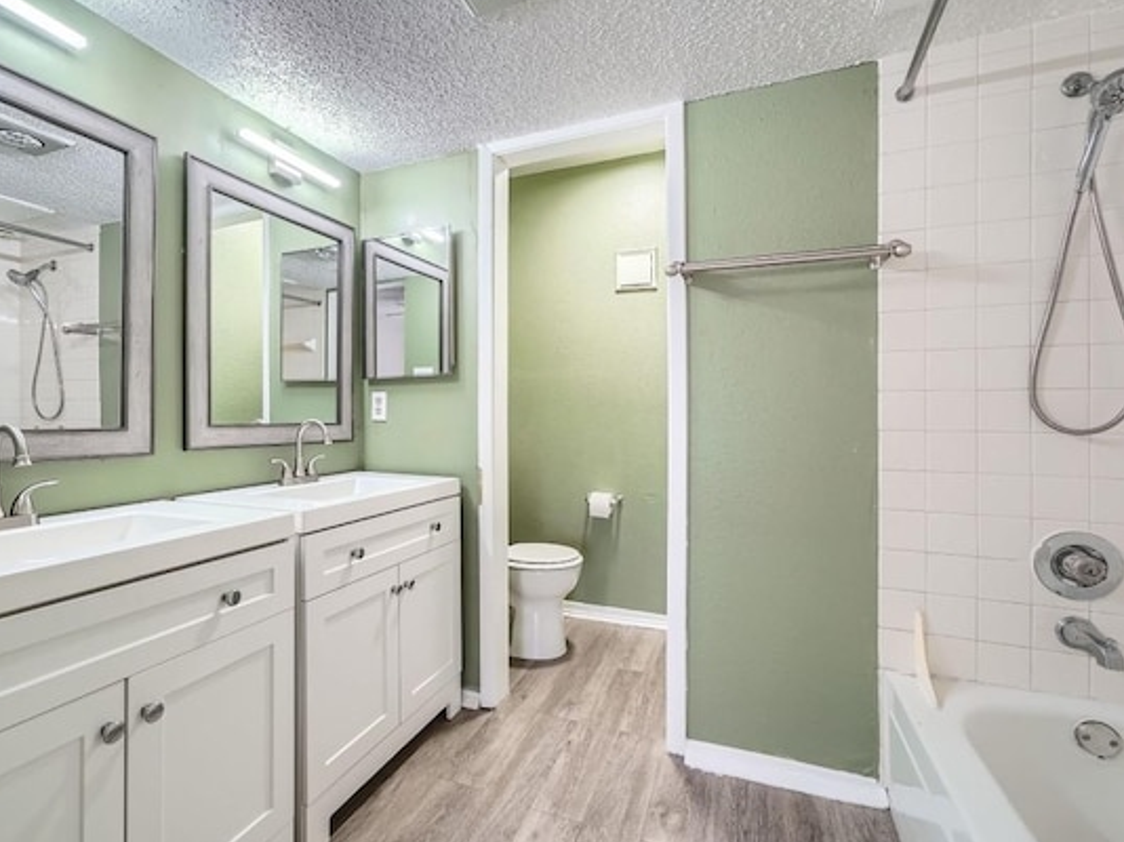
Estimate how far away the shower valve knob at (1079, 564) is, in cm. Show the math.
Endpoints: (1052, 565), (1108, 565)
Real size ≈ 14.3 cm
Size in pixels = 1108 − 1052 = 56 px
Focal length ≈ 540 px
Distance from the camera = focal length × real size ÷ size in pixels = 540 × 14.3 ÷ 56 = 137.9 cm
